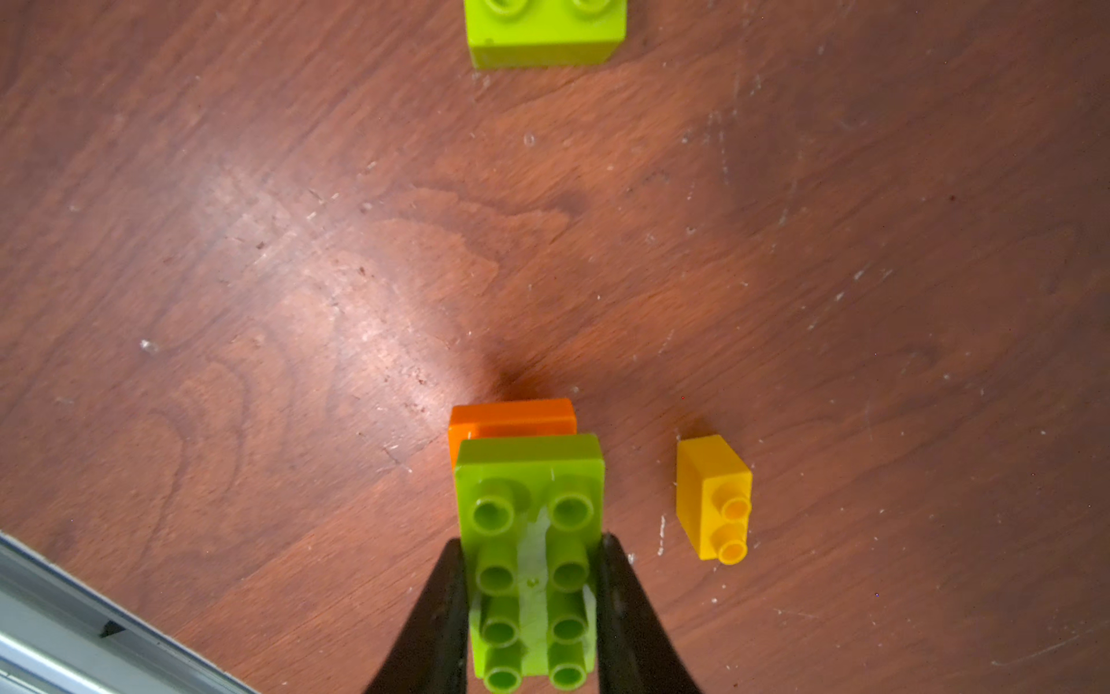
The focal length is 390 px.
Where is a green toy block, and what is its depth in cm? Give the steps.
Location: (518, 32)
Endpoints: (467, 34), (625, 34)
Size in the image = 625 − 467 = 158 px
Physical size ≈ 3.2 cm
Distance from the camera = focal length × physical size / size in the image = 390 × 3.2 / 158 = 7.9 cm
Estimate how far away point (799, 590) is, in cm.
16.9
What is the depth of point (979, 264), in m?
0.124
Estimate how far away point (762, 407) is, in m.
0.135
